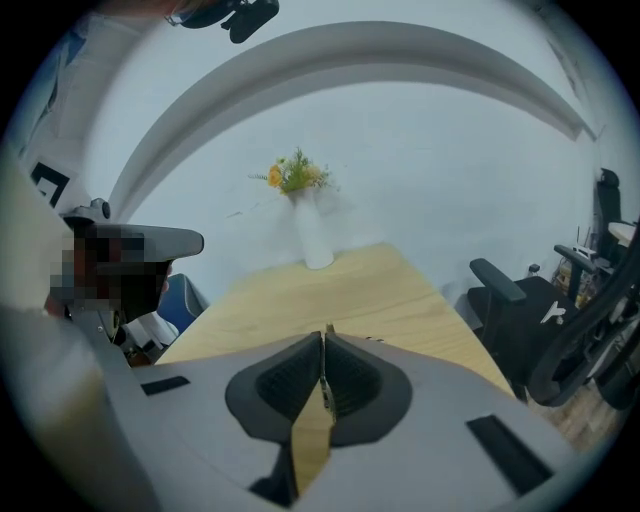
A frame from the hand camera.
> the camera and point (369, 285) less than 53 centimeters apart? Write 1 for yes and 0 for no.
1
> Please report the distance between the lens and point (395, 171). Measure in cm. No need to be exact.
about 45 centimeters
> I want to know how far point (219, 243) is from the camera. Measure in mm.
about 617 millimeters
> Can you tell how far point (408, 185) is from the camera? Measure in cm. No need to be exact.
about 46 centimeters
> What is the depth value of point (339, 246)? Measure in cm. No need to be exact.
about 56 centimeters
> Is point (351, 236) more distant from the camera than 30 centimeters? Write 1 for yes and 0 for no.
1
